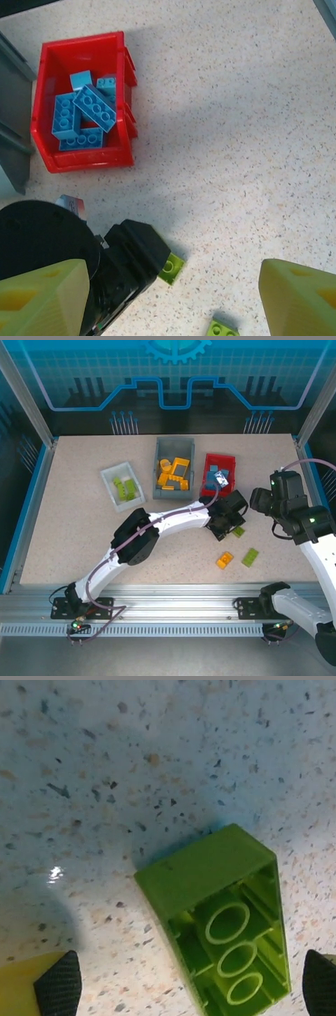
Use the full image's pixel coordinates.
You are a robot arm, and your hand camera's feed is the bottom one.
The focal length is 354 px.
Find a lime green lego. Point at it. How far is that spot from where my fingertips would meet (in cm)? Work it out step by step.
Where the fingertips would meet: pixel (192, 971), depth: about 9.3 cm
Lime green lego: pixel (219, 924), depth: about 9.3 cm
Ahead = object depth - fingertip depth = 9.3 - 9.3 = 0.0 cm
Right of the fingertips: about 0.7 cm
Down from the fingertips: about -1.2 cm
Straight-line distance = sqrt(ahead^2 + right^2 + down^2) = sqrt(0.0^2 + 0.7^2 + (-1.2)^2) = 1.4 cm
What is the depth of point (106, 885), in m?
0.095
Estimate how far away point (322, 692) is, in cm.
9.8
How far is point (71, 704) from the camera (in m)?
0.071
